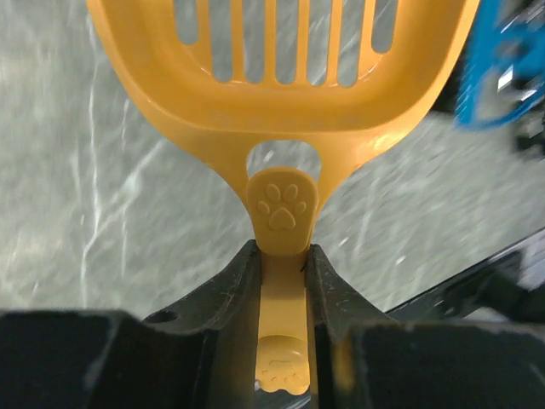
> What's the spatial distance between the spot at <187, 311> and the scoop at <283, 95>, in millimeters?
Approximately 77 millimeters.
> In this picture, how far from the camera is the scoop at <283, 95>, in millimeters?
Approximately 124 millimeters.
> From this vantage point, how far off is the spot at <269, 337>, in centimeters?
Approximately 15.9 centimeters.
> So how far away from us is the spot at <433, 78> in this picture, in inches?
Approximately 4.0 inches.
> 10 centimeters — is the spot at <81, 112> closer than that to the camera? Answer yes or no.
No.
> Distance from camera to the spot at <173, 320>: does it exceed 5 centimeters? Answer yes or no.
Yes.
